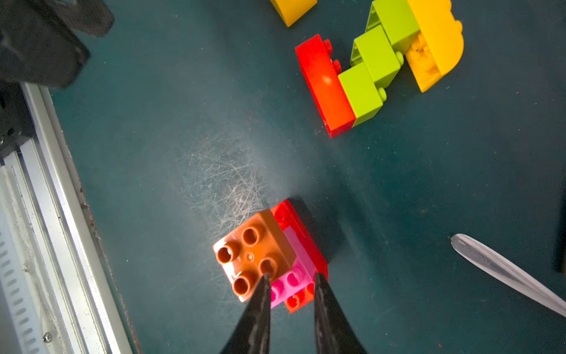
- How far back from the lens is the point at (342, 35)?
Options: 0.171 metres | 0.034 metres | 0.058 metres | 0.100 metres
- 0.171 metres
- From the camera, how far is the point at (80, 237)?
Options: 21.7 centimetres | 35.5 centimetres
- 21.7 centimetres
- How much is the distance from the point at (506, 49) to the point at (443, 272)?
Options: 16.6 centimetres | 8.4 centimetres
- 16.6 centimetres
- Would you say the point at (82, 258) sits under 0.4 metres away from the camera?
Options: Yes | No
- Yes
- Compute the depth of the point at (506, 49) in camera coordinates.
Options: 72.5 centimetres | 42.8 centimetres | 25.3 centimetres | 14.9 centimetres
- 14.9 centimetres
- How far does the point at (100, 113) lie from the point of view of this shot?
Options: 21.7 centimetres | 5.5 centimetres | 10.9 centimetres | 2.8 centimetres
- 21.7 centimetres
